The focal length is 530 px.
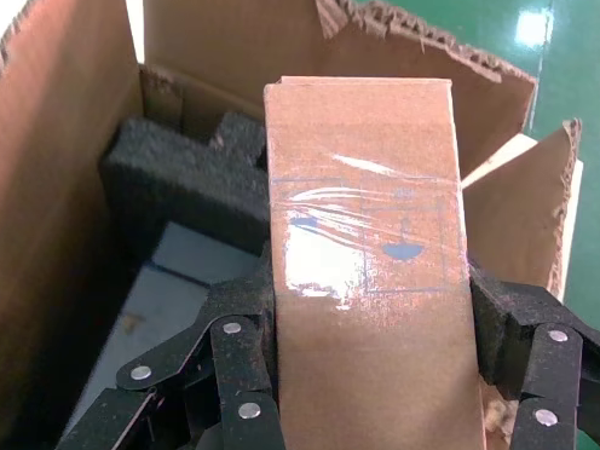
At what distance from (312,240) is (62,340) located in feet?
1.357

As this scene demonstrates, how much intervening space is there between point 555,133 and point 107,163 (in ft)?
1.027

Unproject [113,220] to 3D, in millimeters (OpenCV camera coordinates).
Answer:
(-173, -3, 504)

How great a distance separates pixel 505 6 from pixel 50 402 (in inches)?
58.95

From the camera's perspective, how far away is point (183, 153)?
40.5cm

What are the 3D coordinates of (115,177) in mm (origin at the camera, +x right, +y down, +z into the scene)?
(-140, -36, 415)

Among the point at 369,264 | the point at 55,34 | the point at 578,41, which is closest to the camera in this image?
the point at 369,264

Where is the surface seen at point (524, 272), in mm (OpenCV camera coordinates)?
(131, 28, 298)

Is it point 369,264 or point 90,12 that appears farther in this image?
point 90,12

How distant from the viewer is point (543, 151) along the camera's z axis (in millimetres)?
332

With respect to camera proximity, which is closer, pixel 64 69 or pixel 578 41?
pixel 64 69

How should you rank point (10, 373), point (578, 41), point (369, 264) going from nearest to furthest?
point (369, 264) < point (10, 373) < point (578, 41)

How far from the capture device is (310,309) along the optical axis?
5.38 inches

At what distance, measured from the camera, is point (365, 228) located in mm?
142

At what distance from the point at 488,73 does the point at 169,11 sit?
0.694 ft

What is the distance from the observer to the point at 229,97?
1.404 ft

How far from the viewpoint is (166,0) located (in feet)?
1.171

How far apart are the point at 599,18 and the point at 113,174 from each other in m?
1.654

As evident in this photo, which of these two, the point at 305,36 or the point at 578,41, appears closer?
the point at 305,36

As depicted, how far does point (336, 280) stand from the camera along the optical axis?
0.454ft

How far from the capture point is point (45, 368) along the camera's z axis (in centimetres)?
46.0

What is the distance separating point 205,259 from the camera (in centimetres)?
46.0

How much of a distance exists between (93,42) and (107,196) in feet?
0.526
